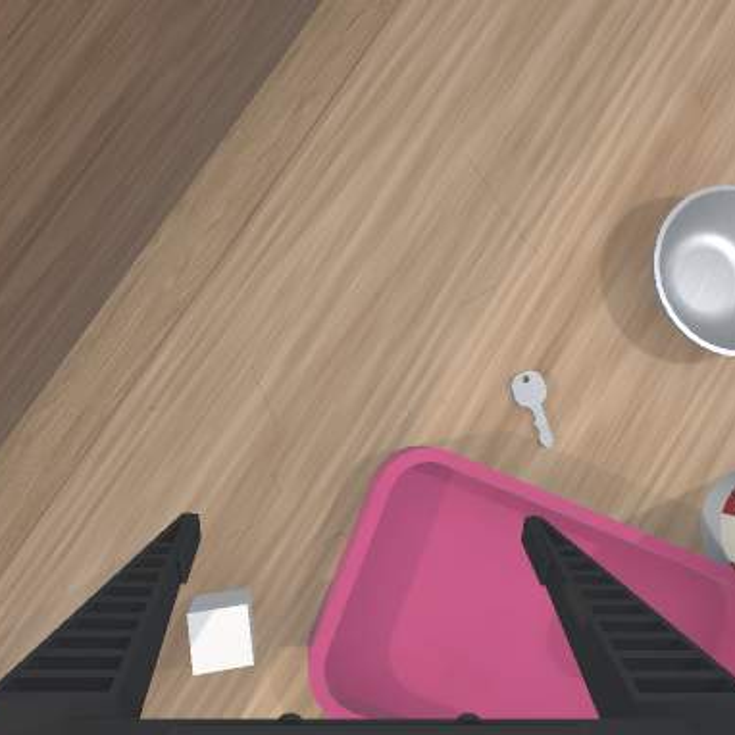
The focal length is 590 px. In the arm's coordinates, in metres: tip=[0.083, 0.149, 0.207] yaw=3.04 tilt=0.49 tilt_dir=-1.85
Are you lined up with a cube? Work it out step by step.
Cube: at (222, 632)
Where the gripper would land: (326, 482)
Offset right in the image ≈ -0.049 m
Offset up in the image ≈ -0.064 m
Image right, in the arm's axes = (cos(yaw), sin(yaw)) = (cos(3.04), sin(3.04)) = (-0.995, 0.101)
Image up, in the arm's axes = (-sin(yaw), cos(yaw)) = (-0.101, -0.995)
Move = offset right × image right + offset up × image up = -0.049 × (-0.995, 0.101) + (-0.064) × (-0.101, -0.995) = (0.055, 0.059) m
Goal = tip + move = (0.083, 0.149) + (0.055, 0.059) = (0.138, 0.208) m
Distance to move = √(0.055² + 0.059²) = 0.081 m
Lined up (within 0.02 m)? 0.081 ≥ 0.02, so no
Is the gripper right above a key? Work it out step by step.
Key: at (532, 401)
Where the gripper would land: (326, 482)
Offset right in the image ≈ 0.112 m
Offset up in the image ≈ 0.045 m
Image right, in the arm's axes = (cos(yaw), sin(yaw)) = (cos(3.04), sin(3.04)) = (-0.995, 0.101)
Image up, in the arm's axes = (-sin(yaw), cos(yaw)) = (-0.101, -0.995)
Move = offset right × image right + offset up × image up = 0.112 × (-0.995, 0.101) + 0.045 × (-0.101, -0.995) = (-0.116, -0.033) m
Goal = tip + move = (0.083, 0.149) + (-0.116, -0.033) = (-0.033, 0.116) m
Distance to move = √((-0.116)² + (-0.033)²) = 0.121 m
Lined up (within 0.02 m)? 0.121 ≥ 0.02, so no
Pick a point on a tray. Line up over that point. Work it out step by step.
Tray: at (483, 603)
Where the gripper would land: (326, 482)
Offset right in the image ≈ 0.084 m
Offset up in the image ≈ -0.062 m
Image right, in the arm's axes = (cos(yaw), sin(yaw)) = (cos(3.04), sin(3.04)) = (-0.995, 0.101)
Image up, in the arm's axes = (-sin(yaw), cos(yaw)) = (-0.101, -0.995)
Move = offset right × image right + offset up × image up = 0.084 × (-0.995, 0.101) + (-0.062) × (-0.101, -0.995) = (-0.077, 0.070) m
Goal = tip + move = (0.083, 0.149) + (-0.077, 0.070) = (0.006, 0.219) m
Distance to move = √((-0.077)² + 0.070²) = 0.104 m
Already lined up (within 0.02 m)? 0.104 ≥ 0.02, so no
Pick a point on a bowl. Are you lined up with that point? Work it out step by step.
Bowl: at (732, 270)
Where the gripper would land: (326, 482)
Offset right in the image ≈ 0.234 m
Offset up in the image ≈ 0.123 m
Image right, in the arm's axes = (cos(yaw), sin(yaw)) = (cos(3.04), sin(3.04)) = (-0.995, 0.101)
Image up, in the arm's axes = (-sin(yaw), cos(yaw)) = (-0.101, -0.995)
Move = offset right × image right + offset up × image up = 0.234 × (-0.995, 0.101) + 0.123 × (-0.101, -0.995) = (-0.245, -0.099) m
Goal = tip + move = (0.083, 0.149) + (-0.245, -0.099) = (-0.162, 0.050) m
Distance to move = √((-0.245)² + (-0.099)²) = 0.264 m
Lined up (within 0.02 m)? 0.264 ≥ 0.02, so no
